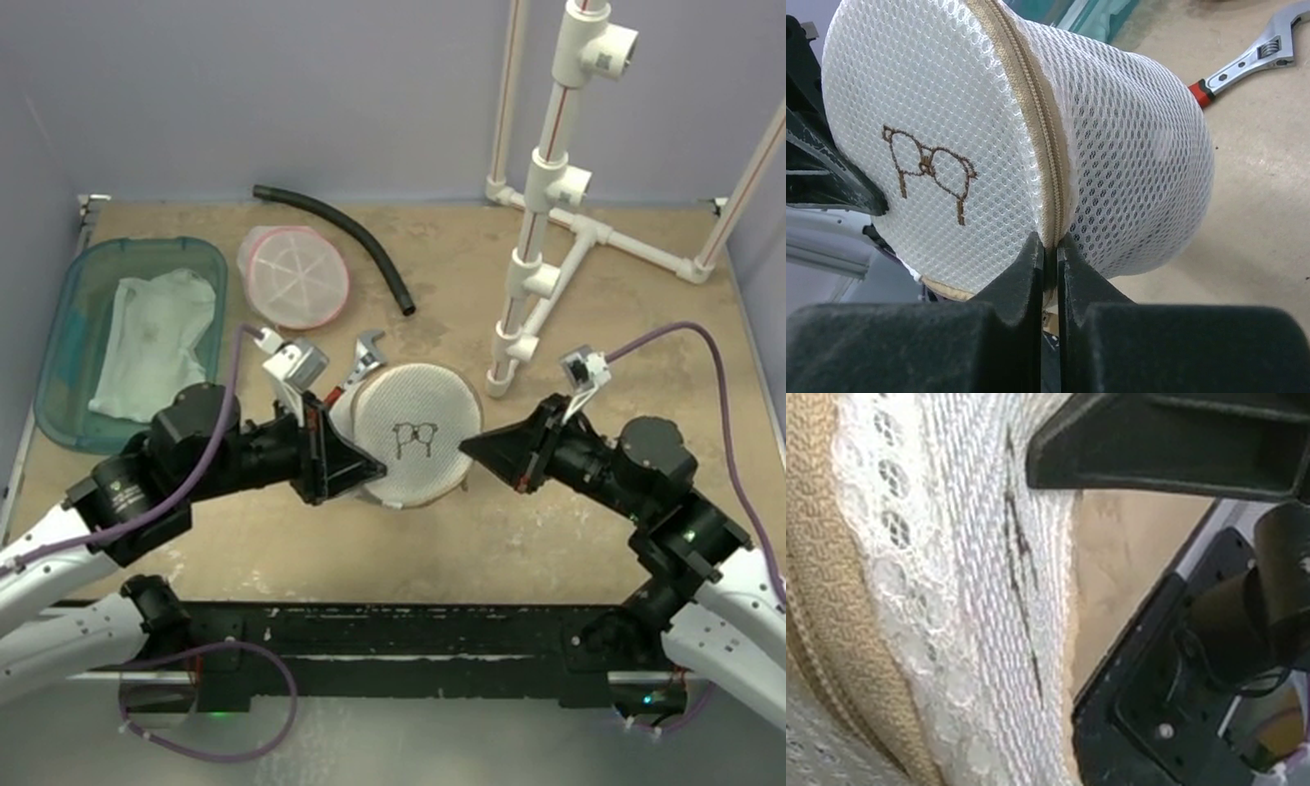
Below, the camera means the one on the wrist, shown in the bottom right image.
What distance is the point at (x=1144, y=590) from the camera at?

56.2 cm.

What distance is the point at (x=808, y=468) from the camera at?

9.6 cm.

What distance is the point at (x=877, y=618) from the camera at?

9.3 cm.

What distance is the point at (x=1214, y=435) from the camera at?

23.7 cm.

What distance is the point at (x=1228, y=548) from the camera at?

61.0 cm.

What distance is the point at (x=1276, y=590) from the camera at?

46.1 cm.

